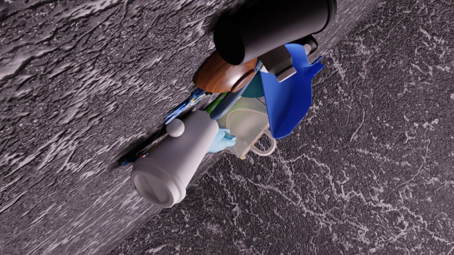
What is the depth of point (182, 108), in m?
0.968
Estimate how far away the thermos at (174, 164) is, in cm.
104.3
